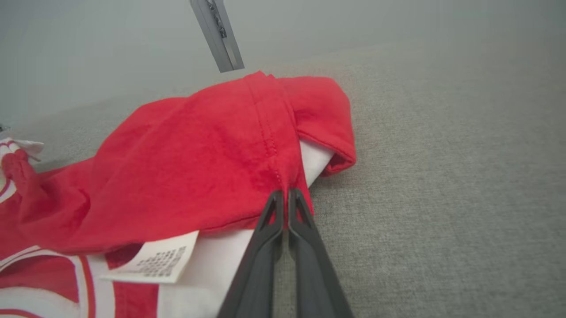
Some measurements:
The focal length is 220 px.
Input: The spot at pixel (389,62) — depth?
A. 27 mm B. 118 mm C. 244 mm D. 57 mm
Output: C
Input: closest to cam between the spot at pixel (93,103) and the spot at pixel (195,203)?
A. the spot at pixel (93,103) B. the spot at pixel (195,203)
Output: B
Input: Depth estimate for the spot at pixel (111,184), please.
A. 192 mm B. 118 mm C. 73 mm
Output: B
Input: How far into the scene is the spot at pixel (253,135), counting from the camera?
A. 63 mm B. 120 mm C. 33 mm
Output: B
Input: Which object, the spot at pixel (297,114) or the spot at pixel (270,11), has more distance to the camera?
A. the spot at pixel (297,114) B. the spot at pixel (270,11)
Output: B
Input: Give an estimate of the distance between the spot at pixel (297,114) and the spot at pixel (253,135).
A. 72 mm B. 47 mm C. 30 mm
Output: C
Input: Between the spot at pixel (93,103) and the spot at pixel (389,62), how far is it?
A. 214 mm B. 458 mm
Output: B
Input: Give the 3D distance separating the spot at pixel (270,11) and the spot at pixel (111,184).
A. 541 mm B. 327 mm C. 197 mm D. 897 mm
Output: A
